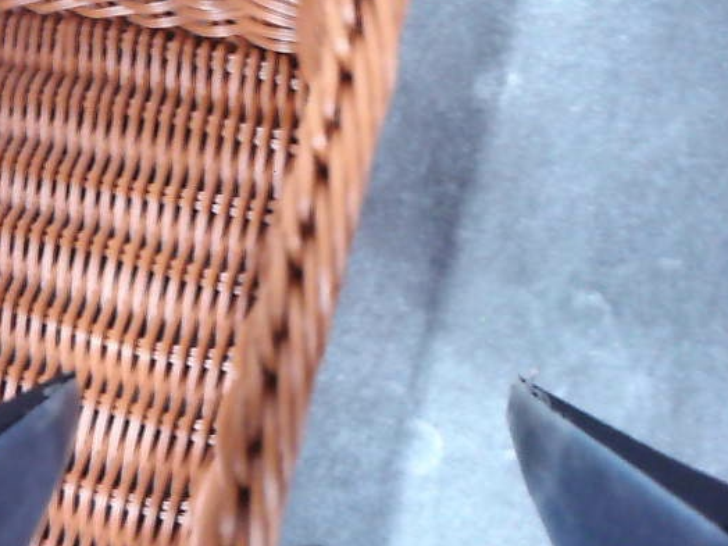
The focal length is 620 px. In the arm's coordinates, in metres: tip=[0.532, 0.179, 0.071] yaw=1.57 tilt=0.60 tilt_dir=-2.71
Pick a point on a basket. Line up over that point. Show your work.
Basket: pixel (116, 132)
Spot straight below the gripper: (306, 389)
Offset right in the picture ≈ -0.067 m
Offset up in the picture ≈ 0.074 m
Picture right, in the arm's axes = (cos(yaw), sin(yaw)) = (cos(1.57), sin(1.57)) = (0.001, 1.000)
Picture up, in the arm's axes = (-sin(yaw), cos(yaw)) = (-1.000, 0.001)
Move = offset right × picture right + offset up × picture up = -0.067 × (0.001, 1.000) + 0.074 × (-1.000, 0.001) = (-0.074, -0.067) m
New position = tip + move = (0.532, 0.179) + (-0.074, -0.067) = (0.458, 0.112) m
Distance to move = √((-0.074)² + (-0.067)²) = 0.100 m
Lined up before the move (within 0.02 m)? 0.100 ≥ 0.02, so no
